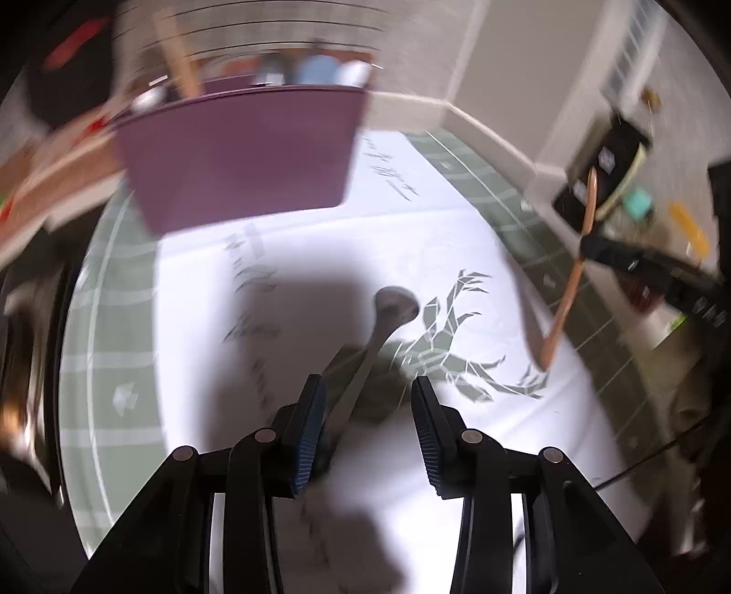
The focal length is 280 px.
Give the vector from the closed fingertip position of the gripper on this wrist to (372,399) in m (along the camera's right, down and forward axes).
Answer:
(0.004, 0.015, 0.020)

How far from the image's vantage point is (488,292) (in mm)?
210

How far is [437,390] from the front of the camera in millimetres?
160

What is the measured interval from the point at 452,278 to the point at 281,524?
199mm

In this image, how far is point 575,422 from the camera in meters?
0.159

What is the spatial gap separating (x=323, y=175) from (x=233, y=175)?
69 millimetres

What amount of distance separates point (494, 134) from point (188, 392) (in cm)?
44.2

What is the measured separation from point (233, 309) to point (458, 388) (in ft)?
0.487

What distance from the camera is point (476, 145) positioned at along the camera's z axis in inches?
13.21

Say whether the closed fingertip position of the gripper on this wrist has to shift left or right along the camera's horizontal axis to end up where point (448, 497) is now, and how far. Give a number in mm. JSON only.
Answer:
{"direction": "right", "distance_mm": 25}

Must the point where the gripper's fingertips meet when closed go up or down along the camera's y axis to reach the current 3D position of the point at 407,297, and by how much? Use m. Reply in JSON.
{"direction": "up", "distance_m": 0.043}

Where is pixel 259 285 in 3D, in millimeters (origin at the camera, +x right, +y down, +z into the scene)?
(-70, -16, 175)

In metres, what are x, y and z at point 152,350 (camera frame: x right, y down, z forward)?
(-0.132, 0.025, 0.136)

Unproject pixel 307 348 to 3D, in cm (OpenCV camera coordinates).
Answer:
(-3.4, 2.2, 15.9)

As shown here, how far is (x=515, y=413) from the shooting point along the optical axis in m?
0.158

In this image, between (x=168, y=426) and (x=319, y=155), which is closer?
(x=168, y=426)

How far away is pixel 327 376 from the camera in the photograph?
0.152m

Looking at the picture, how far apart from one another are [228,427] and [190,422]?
0.075ft

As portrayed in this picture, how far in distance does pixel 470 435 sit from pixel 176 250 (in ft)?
0.720

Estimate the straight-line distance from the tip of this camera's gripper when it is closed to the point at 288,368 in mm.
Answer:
48

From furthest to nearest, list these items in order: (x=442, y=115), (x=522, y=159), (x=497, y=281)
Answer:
(x=442, y=115), (x=522, y=159), (x=497, y=281)

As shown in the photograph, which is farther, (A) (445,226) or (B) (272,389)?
(A) (445,226)

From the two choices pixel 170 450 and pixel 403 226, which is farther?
pixel 403 226

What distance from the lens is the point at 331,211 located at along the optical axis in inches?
8.90

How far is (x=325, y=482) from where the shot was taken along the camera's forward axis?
12.1 centimetres

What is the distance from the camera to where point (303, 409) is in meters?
0.090

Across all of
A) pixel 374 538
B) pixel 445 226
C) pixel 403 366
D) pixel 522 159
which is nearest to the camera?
pixel 374 538
